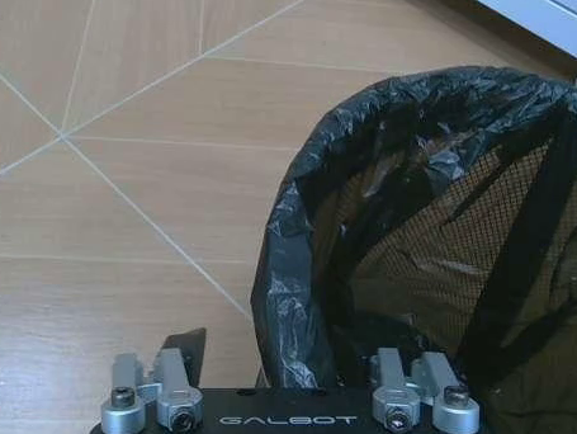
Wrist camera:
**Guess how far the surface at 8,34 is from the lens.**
Somewhere near 57.2 cm.

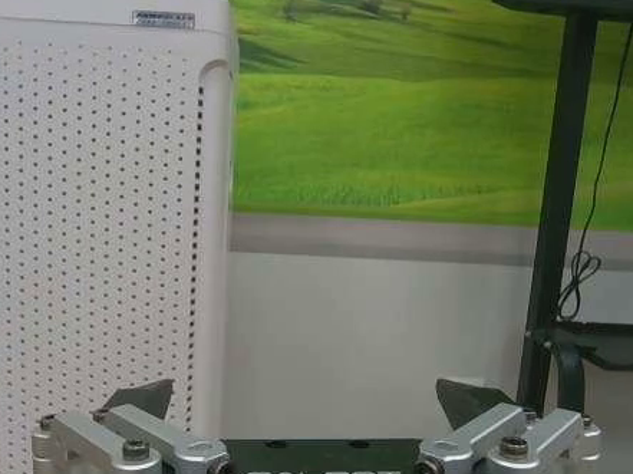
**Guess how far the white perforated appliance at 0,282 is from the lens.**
Somewhere near 65.2 cm.

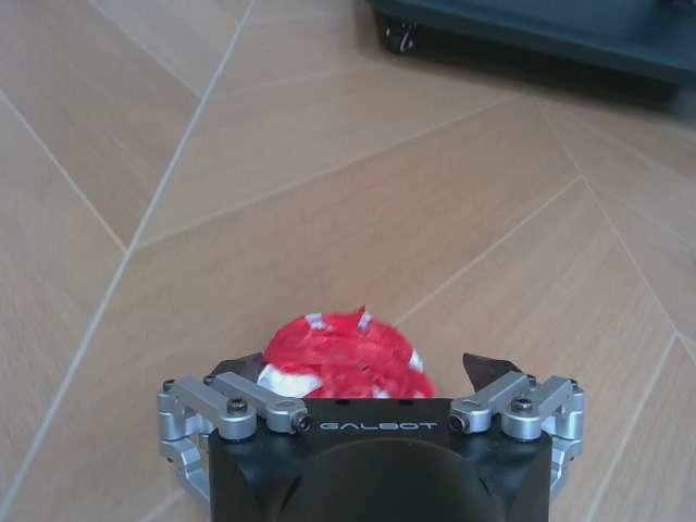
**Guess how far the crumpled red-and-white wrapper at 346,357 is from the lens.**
Somewhere near 20.2 cm.

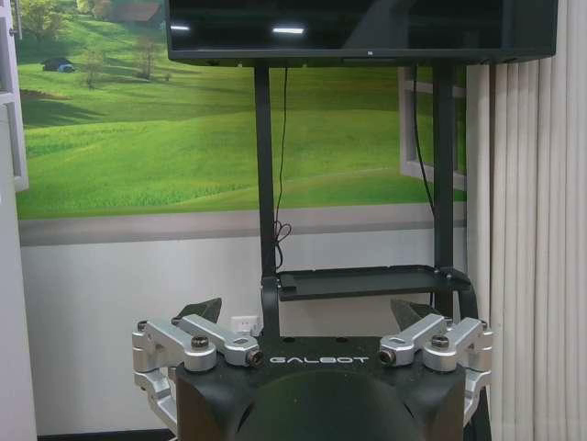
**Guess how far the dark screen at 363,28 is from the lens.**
Somewhere near 86.1 cm.

